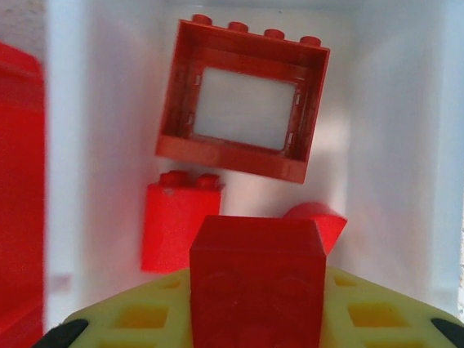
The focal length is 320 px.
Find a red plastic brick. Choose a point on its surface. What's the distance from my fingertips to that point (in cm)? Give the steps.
Where the fingertips would meet: at (256, 284), depth ≈ 9.3 cm
Red plastic brick: at (258, 289), depth ≈ 6.8 cm
Forward = object depth - fingertip depth = 6.8 - 9.3 = -2.5 cm
Right of the fingertips ≈ 0.0 cm
Down from the fingertips ≈ -0.8 cm
Straight-line distance = √(forward² + right² + down²) = √((-2.5)² + 0.0² + (-0.8)²) = 2.6 cm
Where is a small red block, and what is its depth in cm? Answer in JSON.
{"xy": [179, 226], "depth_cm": 13.5}
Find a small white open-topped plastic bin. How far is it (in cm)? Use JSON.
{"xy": [407, 129], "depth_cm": 10.3}
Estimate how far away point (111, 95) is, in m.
0.107
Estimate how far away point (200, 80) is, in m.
0.162
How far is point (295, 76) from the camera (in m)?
0.160
